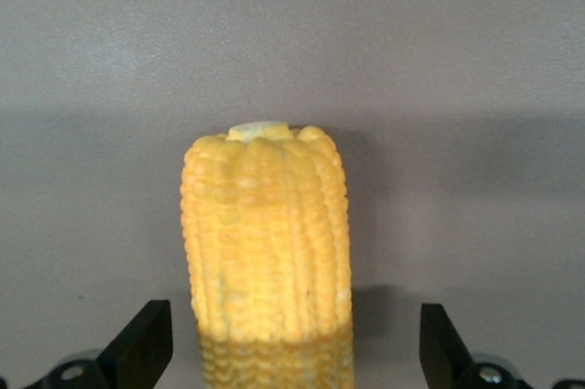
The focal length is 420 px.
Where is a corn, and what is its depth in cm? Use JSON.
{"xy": [265, 223], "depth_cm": 11.2}
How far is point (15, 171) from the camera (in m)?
0.16
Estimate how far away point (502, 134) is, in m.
0.15
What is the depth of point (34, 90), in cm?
15.8
